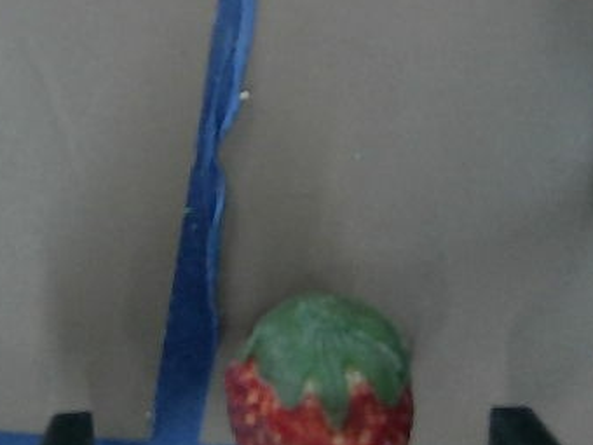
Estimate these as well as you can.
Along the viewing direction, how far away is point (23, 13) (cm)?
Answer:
12.5 cm
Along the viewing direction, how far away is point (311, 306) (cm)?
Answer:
14.4 cm
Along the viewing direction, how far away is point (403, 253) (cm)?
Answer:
15.4 cm
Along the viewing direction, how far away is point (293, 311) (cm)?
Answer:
14.4 cm
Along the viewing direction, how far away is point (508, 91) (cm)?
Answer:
14.5 cm
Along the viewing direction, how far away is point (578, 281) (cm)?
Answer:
16.3 cm
